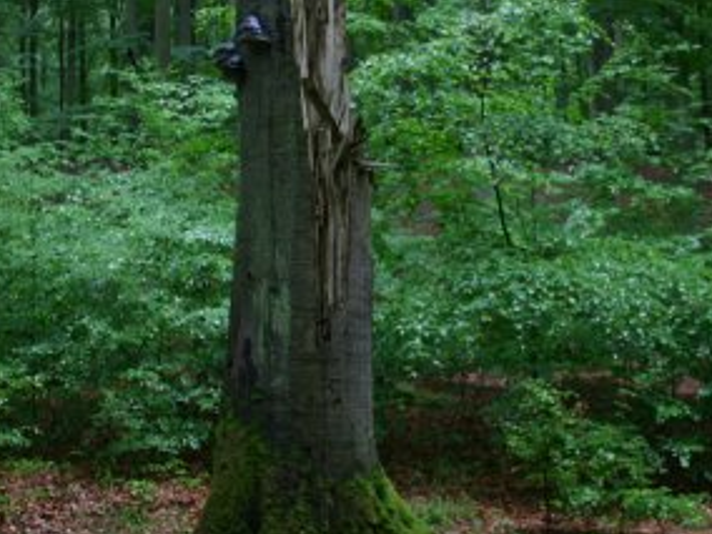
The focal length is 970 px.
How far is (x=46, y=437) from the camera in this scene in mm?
10780

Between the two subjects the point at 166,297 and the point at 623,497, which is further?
the point at 166,297

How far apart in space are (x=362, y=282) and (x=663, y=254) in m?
5.77

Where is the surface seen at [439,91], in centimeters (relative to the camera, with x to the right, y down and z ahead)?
(89, -185, 1027)

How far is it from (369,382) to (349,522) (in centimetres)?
89

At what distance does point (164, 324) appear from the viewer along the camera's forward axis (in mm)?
9853

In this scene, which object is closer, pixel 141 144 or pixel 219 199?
pixel 219 199

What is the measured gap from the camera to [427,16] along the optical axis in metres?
11.0

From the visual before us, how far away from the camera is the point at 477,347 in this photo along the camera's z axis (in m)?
10.3

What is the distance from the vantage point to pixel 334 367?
19.2 feet

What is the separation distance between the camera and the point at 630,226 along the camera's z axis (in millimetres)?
12711

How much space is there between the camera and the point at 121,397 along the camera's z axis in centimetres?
965

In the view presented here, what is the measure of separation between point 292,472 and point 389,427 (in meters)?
5.72

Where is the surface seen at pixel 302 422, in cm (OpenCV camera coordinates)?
(-32, 93, 579)

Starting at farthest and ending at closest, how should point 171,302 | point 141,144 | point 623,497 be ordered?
1. point 141,144
2. point 171,302
3. point 623,497

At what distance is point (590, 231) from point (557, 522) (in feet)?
11.6

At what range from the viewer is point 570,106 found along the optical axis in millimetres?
11048

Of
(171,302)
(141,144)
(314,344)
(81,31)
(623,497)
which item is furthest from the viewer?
(81,31)

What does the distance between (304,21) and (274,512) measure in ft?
9.83

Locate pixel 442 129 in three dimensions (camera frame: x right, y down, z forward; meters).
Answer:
(0.92, -1.45, 10.25)

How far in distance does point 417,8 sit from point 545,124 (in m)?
4.98

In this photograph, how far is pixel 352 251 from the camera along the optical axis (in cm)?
602

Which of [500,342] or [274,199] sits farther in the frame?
[500,342]
